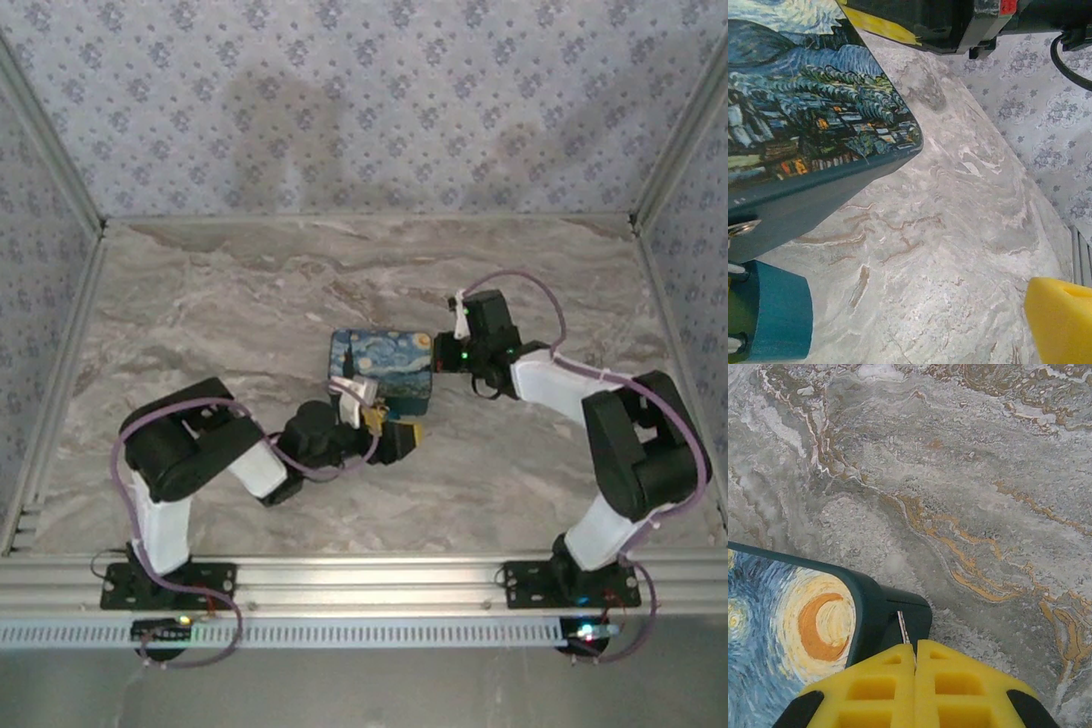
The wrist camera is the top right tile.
Input: How far to the left or right of where the gripper is pointing is the starry night painting near [751, 113]? Use a full sentence.
Output: In the left-right direction, the starry night painting near [751, 113] is displaced from the claw by 3.0 cm left.
Input: What's the left-right separation from the fingertips to the teal padlock near [772, 311]? Use a full sentence.
Output: The off-center distance of the teal padlock near [772, 311] from the gripper centerline is 3.2 cm left.
